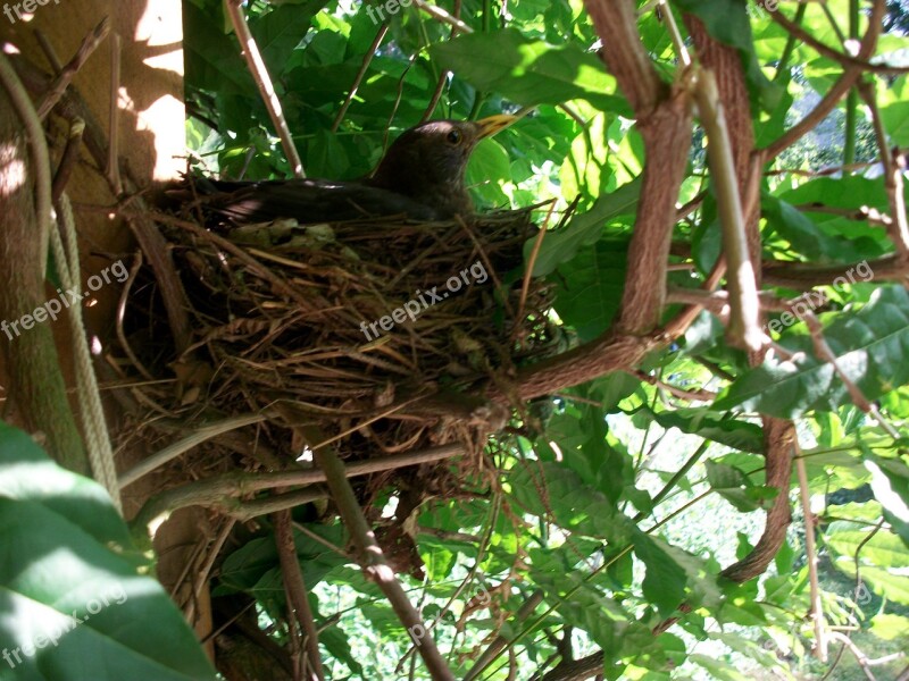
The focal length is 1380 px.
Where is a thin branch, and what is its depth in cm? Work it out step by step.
Pixel: (258, 482)
Endpoints: (133, 519), (463, 451)
Size in pixels = √((463 - 133)² + (519 - 451)²) = 337 px
True size ≈ 13.8 cm
Distance from the camera = focal length · true size / size in pixels = 1380 · 13.8 / 337 = 56.5 cm
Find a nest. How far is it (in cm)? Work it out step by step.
Pixel: (352, 333)
Endpoints: (134, 329), (550, 329)
Size in pixels = 550 - 134 = 416 px
True size ≈ 18.2 cm
Distance from the camera = focal length · true size / size in pixels = 1380 · 18.2 / 416 = 60.4 cm
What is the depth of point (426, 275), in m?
0.634
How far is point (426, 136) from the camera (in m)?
0.785
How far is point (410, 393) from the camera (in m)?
0.583
